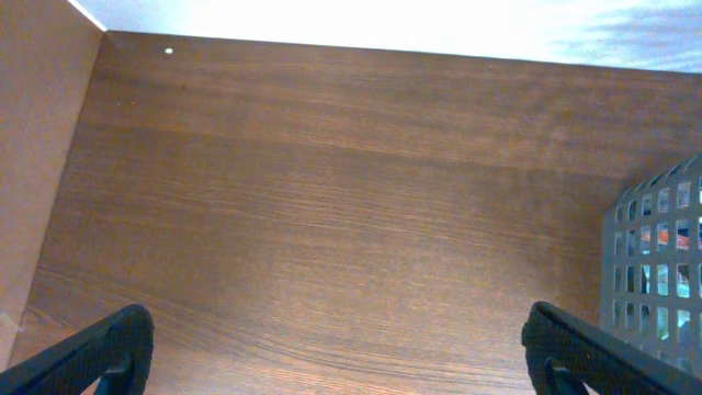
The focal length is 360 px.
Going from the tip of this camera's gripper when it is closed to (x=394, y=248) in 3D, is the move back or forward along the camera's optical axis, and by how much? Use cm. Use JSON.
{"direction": "forward", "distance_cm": 34.6}

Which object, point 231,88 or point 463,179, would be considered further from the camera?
point 231,88

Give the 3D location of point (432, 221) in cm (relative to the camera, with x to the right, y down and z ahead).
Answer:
(10.0, 2.8, 44.4)

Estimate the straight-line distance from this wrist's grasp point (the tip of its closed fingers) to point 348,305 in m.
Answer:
0.351

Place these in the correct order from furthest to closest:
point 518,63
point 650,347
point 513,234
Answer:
1. point 518,63
2. point 513,234
3. point 650,347

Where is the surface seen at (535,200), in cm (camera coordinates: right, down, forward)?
(22.7, 0.2, 43.8)

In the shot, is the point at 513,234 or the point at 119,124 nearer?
the point at 513,234

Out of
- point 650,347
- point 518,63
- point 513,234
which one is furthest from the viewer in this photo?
point 518,63

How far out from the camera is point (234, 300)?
0.445 m

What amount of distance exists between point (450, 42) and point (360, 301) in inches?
13.78

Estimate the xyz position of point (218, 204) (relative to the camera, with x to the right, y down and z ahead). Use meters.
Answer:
(-0.177, 0.008, 0.472)

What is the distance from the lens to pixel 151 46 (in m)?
0.529

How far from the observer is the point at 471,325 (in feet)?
1.365

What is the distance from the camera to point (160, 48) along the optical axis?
0.527 metres

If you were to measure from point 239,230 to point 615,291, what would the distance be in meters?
0.444

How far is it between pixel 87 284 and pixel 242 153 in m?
0.268

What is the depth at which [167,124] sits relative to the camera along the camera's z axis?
50.2 cm

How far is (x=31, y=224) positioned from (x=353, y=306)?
43.9 cm

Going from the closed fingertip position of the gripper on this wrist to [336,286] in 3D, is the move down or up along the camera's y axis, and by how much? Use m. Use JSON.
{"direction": "down", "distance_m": 0.075}

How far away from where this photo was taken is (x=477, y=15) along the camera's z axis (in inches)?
16.10

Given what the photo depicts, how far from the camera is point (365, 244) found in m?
0.445

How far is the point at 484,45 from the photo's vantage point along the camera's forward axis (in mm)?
458

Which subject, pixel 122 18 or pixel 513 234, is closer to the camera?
pixel 513 234

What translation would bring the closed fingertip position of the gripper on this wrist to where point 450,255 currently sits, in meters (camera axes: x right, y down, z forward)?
(0.120, 0.035, 0.339)

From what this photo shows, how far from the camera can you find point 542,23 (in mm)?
404

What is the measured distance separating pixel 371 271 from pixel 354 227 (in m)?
0.058

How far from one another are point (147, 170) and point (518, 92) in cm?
51.3
